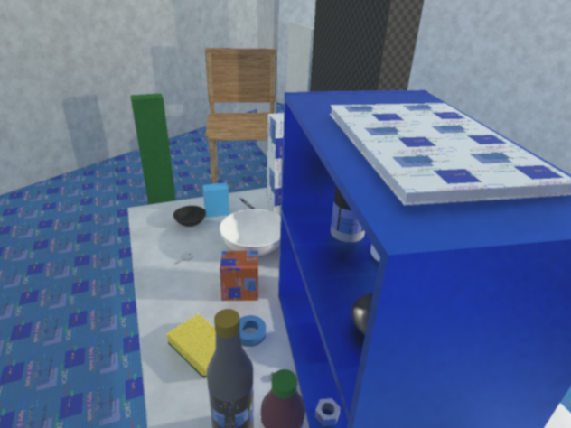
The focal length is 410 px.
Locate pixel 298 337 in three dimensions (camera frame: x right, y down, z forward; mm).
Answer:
(24, 224, 737)

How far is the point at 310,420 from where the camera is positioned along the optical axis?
60.4 cm

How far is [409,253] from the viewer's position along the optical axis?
28.1 centimetres

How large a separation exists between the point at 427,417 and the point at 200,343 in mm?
414

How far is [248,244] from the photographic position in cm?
98.6

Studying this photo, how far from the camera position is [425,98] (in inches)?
24.36

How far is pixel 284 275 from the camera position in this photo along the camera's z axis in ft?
2.635

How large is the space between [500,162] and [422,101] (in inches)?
9.59

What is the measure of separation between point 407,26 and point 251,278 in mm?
1186

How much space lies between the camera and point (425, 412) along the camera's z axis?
1.296 feet

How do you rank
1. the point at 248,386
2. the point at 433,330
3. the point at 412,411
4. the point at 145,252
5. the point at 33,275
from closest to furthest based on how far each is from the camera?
the point at 433,330
the point at 412,411
the point at 248,386
the point at 145,252
the point at 33,275

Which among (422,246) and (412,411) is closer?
(422,246)

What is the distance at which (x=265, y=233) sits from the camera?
1.016 metres

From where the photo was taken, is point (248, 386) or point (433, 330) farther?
point (248, 386)

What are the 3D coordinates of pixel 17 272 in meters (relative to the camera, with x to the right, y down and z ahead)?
(-1.268, 0.276, 1.925)

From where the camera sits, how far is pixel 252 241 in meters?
0.996

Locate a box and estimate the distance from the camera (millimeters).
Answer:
[216,200], 1069 millimeters

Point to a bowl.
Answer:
[189,215]

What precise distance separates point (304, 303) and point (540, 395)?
452mm
